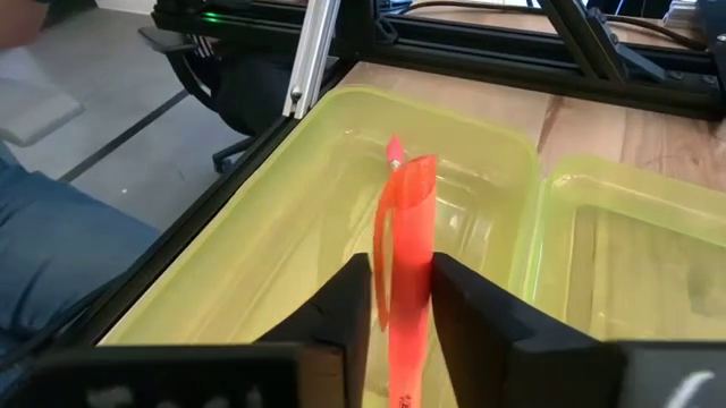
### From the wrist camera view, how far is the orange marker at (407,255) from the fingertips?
1.4 centimeters.

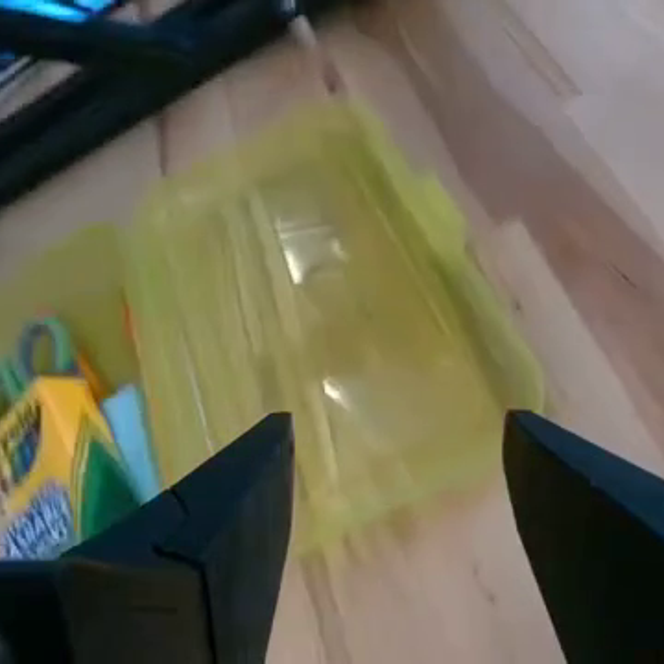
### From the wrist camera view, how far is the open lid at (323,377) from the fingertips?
16.6 centimeters.

